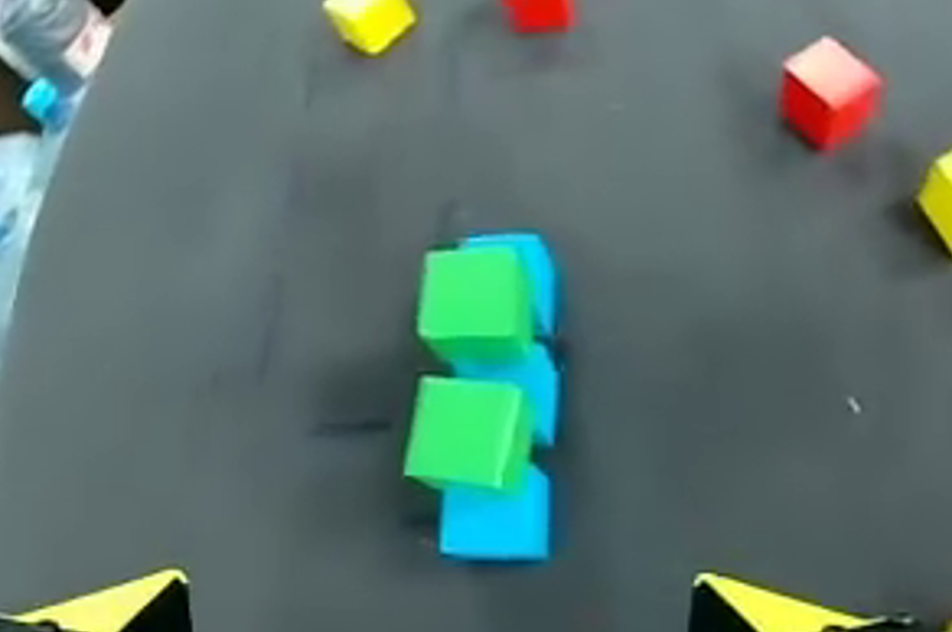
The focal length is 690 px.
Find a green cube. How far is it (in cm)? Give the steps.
Location: (474, 431)
Endpoints: (465, 485), (472, 381)
Apparent span = sqrt((472 - 465)^2 + (485 - 381)^2) = 104 px
Actual span ≈ 3.1 cm
Depth = focal length * actual span / apparent span = 690 * 3.1 / 104 = 20.6 cm
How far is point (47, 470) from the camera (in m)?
0.33
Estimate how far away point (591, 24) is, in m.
0.31
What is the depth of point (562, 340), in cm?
26.1
